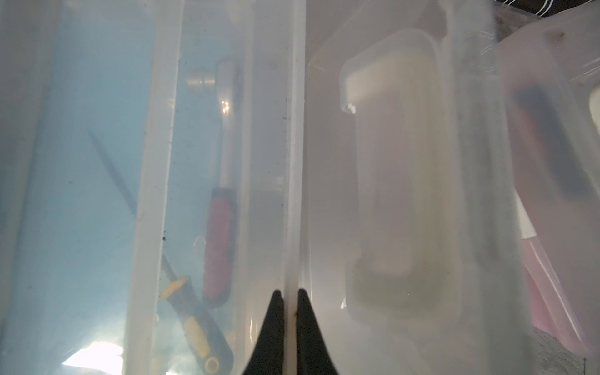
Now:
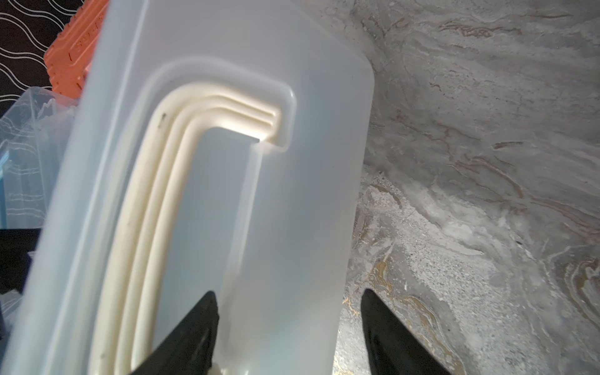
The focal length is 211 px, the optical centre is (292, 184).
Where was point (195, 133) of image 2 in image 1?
moved
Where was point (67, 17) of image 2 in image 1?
out of view
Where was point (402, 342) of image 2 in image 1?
on the gripper
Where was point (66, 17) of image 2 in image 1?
out of view
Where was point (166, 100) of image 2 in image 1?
moved
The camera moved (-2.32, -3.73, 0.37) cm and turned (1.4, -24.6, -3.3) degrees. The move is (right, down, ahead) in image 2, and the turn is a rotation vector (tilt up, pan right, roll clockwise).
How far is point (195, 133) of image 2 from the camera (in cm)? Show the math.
Same point in image 1: it moved, so can't triangulate
Depth by eye ≈ 8.6 cm
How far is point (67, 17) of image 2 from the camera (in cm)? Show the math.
Same point in image 1: out of view, so can't triangulate
Depth by eye ≈ 45.1 cm
